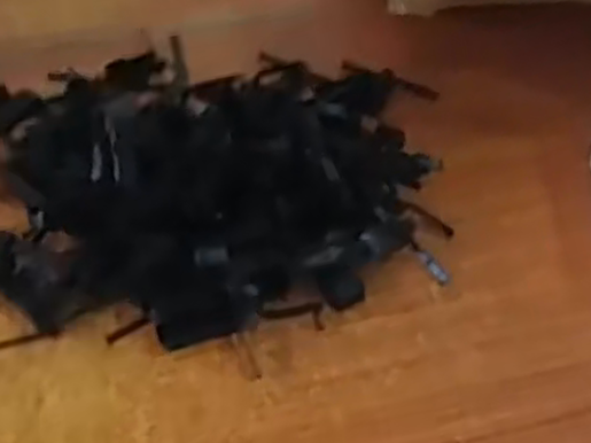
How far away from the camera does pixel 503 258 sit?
0.580 m

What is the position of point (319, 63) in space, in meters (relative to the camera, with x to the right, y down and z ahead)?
(0.020, -0.131, 0.721)

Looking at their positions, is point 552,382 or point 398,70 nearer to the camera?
point 552,382

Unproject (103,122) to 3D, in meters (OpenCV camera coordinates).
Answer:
(-0.115, -0.059, 0.513)

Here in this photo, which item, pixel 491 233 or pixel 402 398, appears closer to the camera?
pixel 402 398

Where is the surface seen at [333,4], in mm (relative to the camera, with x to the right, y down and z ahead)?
(33, -193, 776)

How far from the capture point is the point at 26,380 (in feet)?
1.598

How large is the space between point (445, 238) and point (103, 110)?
24.0cm

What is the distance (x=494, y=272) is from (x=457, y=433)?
0.403 ft

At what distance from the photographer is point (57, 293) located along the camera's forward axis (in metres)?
0.514

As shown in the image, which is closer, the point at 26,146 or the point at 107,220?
the point at 107,220

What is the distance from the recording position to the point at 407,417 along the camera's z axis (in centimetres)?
49.3

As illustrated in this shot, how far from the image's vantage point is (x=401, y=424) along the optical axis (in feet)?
1.605

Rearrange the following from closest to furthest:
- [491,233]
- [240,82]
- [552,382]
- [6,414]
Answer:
[6,414]
[552,382]
[491,233]
[240,82]

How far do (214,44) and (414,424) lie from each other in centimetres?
39.6

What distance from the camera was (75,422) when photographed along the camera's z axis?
47.1 cm

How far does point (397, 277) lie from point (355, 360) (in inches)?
2.81

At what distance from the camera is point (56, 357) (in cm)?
49.7

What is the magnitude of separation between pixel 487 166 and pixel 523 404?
0.189 metres

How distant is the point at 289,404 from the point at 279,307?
66 millimetres

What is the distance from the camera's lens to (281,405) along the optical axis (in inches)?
19.28

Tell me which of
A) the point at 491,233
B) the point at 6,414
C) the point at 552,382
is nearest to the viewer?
the point at 6,414

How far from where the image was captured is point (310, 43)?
2.440 ft
